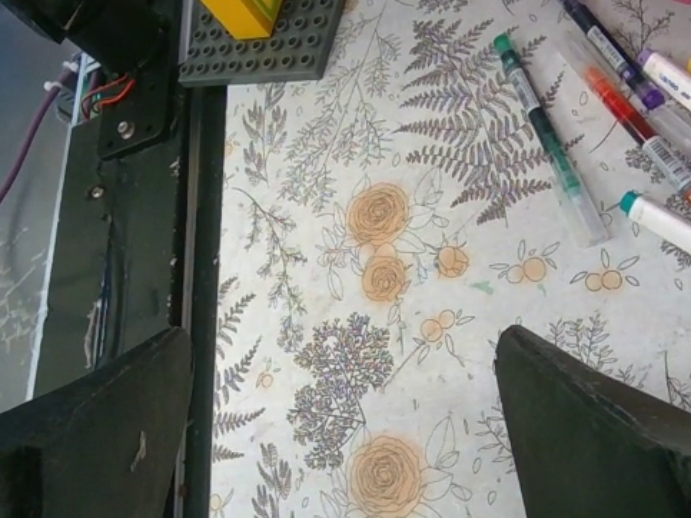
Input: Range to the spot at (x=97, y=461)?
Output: Looks like 3.7 in.
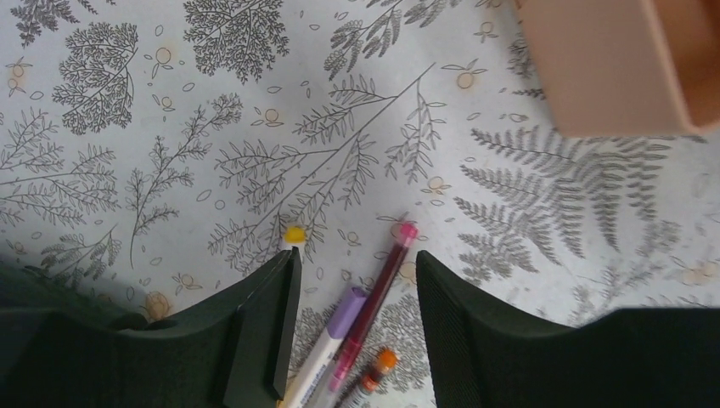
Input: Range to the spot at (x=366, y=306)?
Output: Looks like 8.3 in.
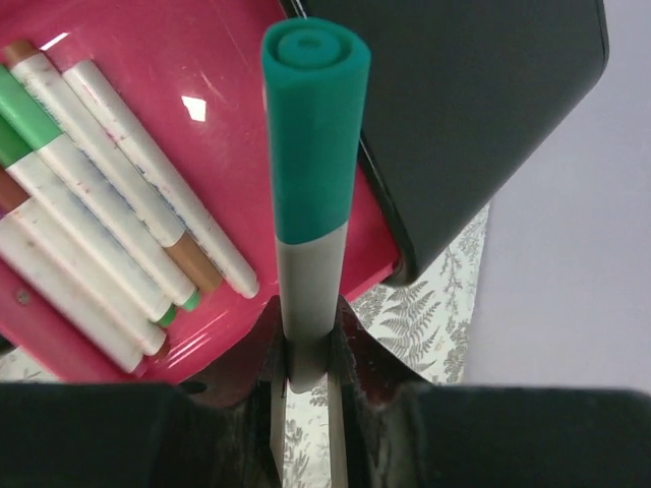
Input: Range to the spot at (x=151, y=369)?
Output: Looks like 8.4 in.
